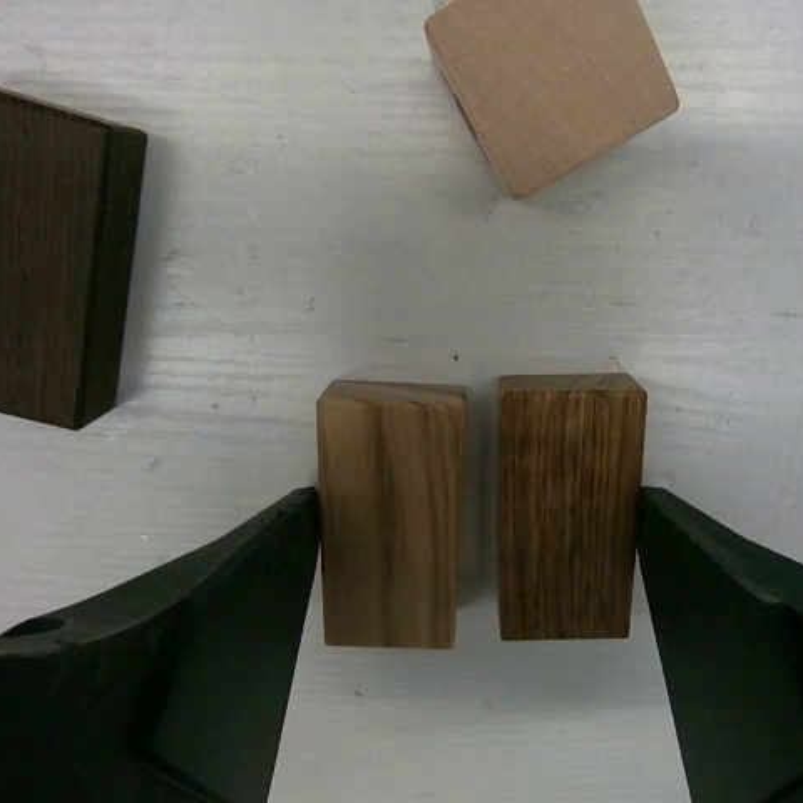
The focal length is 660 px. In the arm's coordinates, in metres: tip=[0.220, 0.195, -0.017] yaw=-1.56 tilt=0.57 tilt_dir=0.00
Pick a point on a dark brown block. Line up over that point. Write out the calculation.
Dark brown block: at (37, 179)
Where the gripper would land: (482, 487)
Gap right in the image ~ -0.078 m
Gap up in the image ~ 0.066 m
Image right, in the arm's axes = (cos(yaw), sin(yaw)) = (cos(-1.56), sin(-1.56)) = (0.011, -1.000)
Image up, in the arm's axes = (-sin(yaw), cos(yaw)) = (1.000, 0.011)
Move = gap right * image right + gap up * image up = -0.078 * (0.011, -1.000) + 0.066 * (1.000, 0.011) = (0.065, 0.079) m
Target = tip + move = (0.220, 0.195) + (0.065, 0.079) = (0.285, 0.274) m
Length of the move = sqrt(0.065**2 + 0.079**2) = 0.102 m
Already lined up (within 0.02 m)? 0.102 >= 0.02, so no
